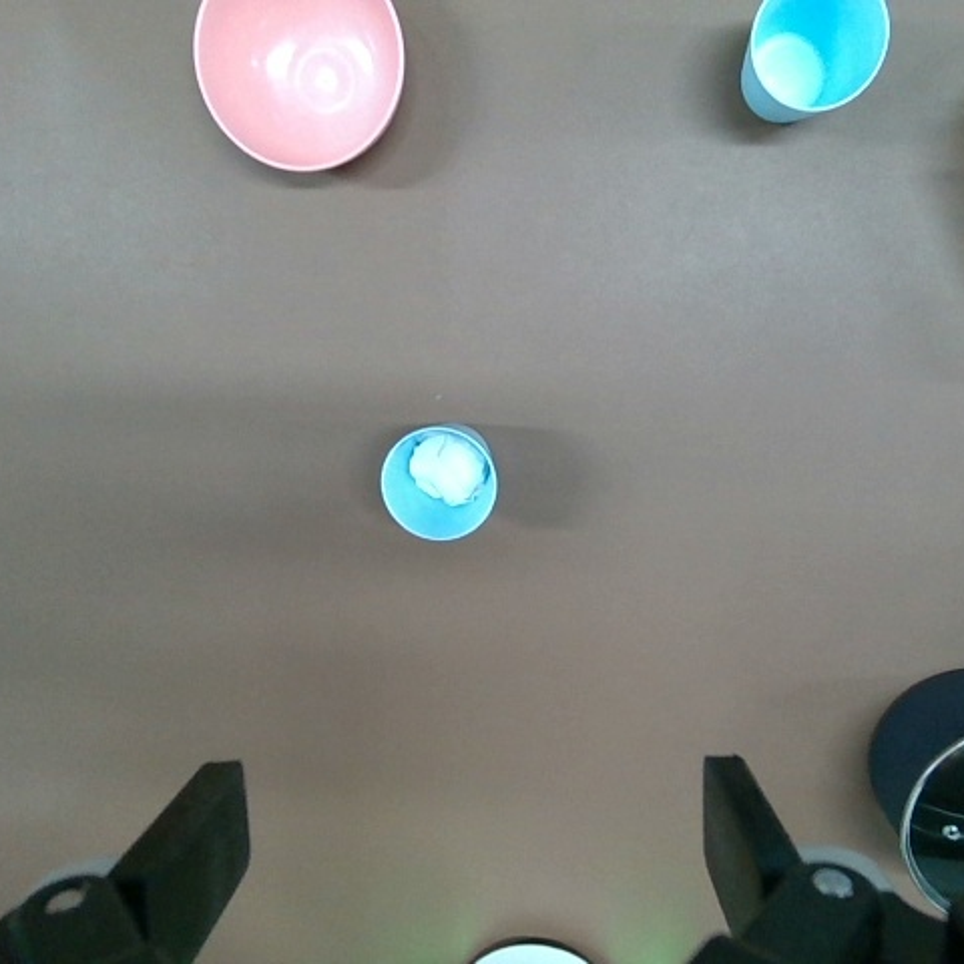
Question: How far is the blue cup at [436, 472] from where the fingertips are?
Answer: about 42.0 cm

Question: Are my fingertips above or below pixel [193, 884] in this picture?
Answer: above

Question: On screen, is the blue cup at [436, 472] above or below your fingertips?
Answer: above

